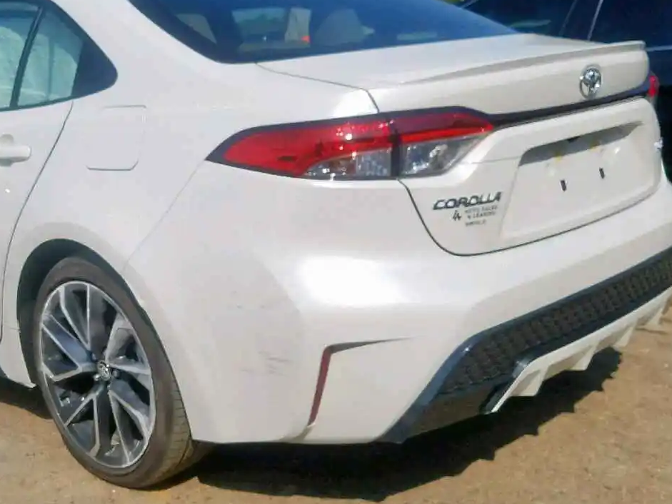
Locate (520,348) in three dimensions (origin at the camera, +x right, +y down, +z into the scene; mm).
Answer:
(478, 248, 2870)

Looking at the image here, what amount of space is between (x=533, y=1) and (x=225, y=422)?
3.69 m

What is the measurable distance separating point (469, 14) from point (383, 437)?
168 centimetres

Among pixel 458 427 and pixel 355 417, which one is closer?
pixel 355 417

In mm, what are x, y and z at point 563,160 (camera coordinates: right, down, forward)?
(631, -254, 3075)

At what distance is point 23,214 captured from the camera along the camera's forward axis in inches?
131

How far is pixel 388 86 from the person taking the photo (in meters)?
2.69

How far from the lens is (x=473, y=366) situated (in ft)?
9.07

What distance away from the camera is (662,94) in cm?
519

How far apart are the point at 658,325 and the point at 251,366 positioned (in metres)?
2.49

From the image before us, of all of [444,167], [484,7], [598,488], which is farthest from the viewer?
[484,7]

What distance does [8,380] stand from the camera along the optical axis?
4258mm

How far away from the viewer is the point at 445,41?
3.29 m

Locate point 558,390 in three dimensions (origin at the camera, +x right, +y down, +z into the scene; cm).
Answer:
(80, 50, 403)

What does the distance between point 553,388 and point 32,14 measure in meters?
2.27

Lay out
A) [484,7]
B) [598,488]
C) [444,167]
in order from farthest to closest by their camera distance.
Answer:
[484,7], [598,488], [444,167]

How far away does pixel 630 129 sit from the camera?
3.40m

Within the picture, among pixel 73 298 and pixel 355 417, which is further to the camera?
pixel 73 298

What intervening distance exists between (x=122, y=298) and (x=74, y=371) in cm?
44

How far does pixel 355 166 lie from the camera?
2.67 meters

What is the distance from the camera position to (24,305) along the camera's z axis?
3.49m

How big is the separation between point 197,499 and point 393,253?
1.08m

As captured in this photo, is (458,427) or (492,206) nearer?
(492,206)
